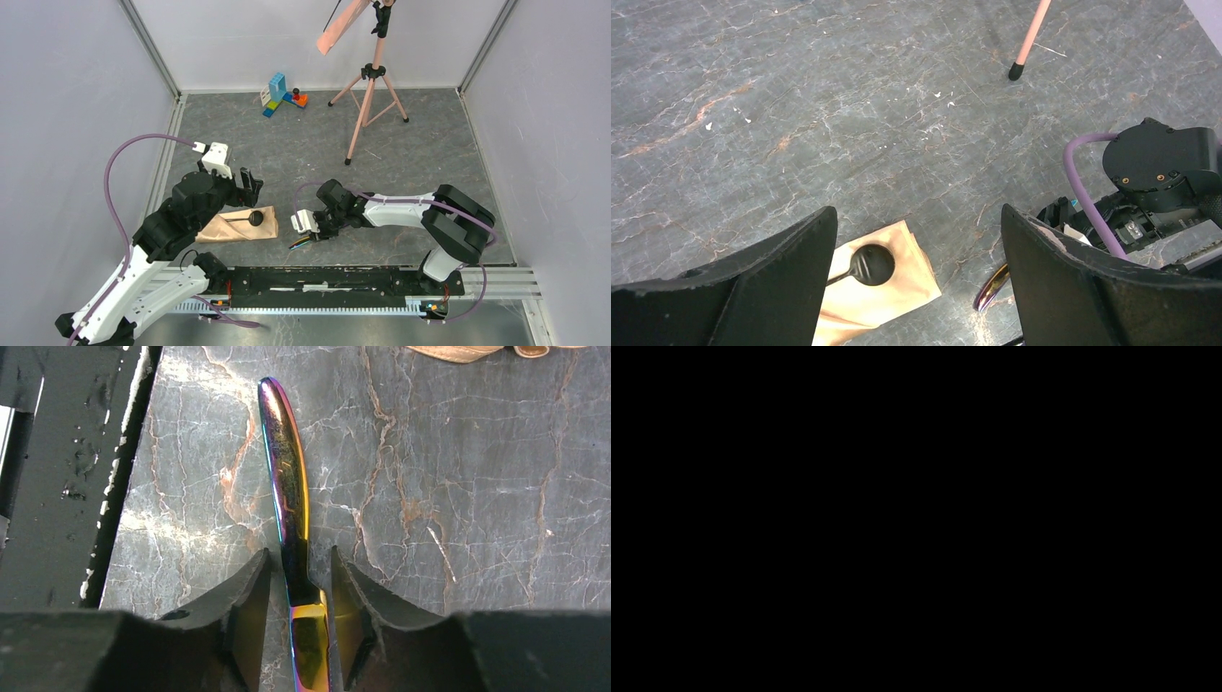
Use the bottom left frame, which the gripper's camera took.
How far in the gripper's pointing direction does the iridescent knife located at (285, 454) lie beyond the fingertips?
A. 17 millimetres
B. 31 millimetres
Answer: B. 31 millimetres
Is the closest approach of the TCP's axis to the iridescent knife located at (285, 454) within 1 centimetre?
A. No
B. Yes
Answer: A. No
